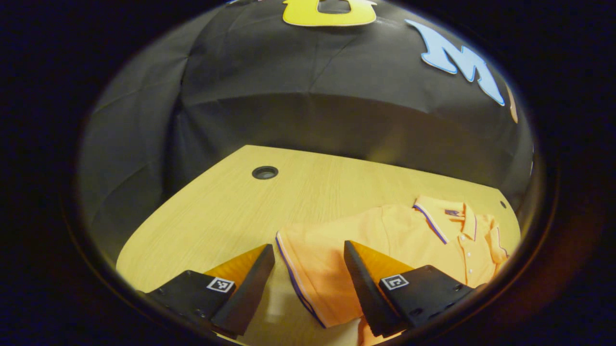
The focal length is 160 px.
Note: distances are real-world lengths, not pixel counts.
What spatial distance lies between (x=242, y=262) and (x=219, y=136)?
533 mm

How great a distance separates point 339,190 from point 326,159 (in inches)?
5.27

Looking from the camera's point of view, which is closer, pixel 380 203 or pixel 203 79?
pixel 380 203

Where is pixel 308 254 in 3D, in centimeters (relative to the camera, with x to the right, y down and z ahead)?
(0.0, 10.1, 15.7)

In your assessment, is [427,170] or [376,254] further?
[427,170]

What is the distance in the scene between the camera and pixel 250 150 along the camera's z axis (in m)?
0.409

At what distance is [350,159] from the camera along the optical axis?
39.6cm

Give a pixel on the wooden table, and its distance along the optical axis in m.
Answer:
(216, 216), 0.189 m

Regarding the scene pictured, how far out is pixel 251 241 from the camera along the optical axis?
16.2 centimetres

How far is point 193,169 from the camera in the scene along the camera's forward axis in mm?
597

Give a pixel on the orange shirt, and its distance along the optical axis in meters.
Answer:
(414, 235), 0.178 meters

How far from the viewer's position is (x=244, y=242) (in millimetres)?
160

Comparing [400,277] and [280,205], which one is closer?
[400,277]

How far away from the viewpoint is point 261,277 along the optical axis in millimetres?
94

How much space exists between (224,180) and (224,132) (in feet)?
0.996

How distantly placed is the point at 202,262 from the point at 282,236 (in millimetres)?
110

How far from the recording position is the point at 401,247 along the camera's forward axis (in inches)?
6.41

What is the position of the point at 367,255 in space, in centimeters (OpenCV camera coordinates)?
(5.0, 7.6, 10.9)

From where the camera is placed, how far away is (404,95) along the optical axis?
28.1cm
